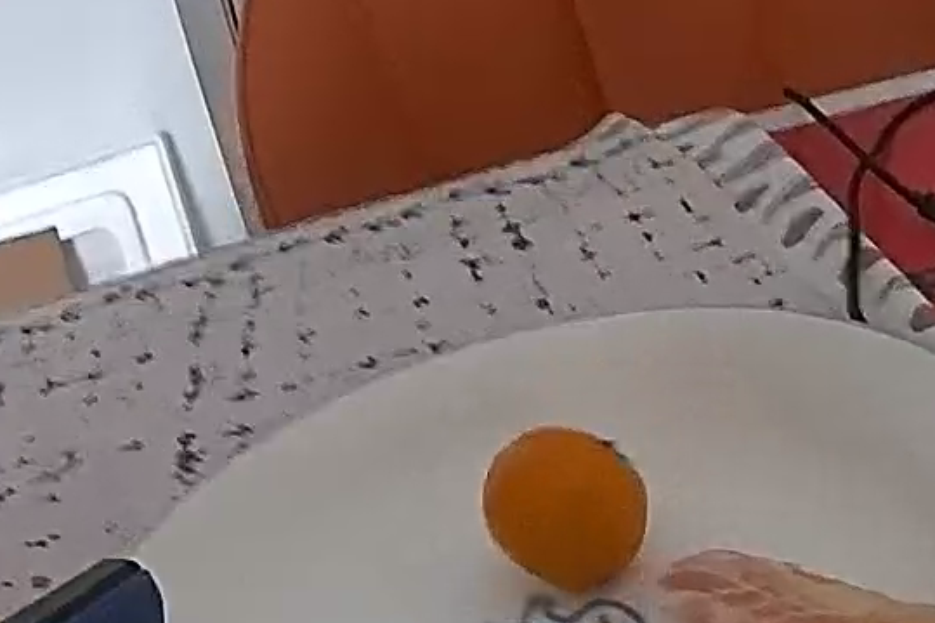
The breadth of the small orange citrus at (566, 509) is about 3.8 cm.
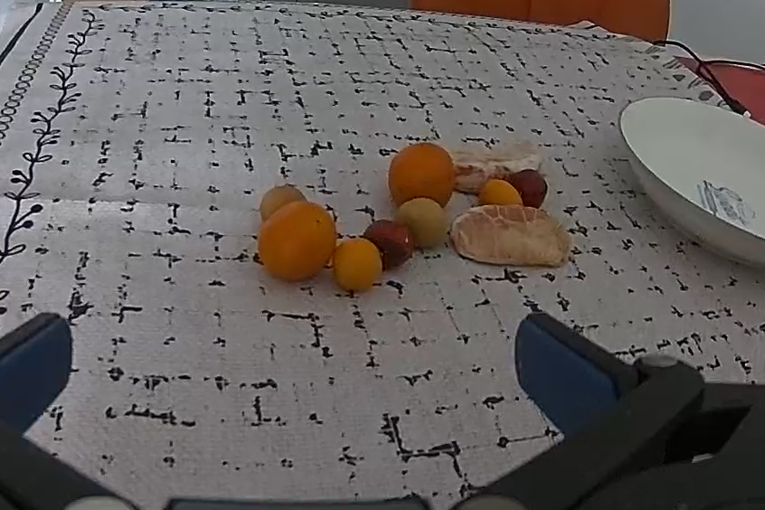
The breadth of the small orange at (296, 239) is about 3.6 cm.
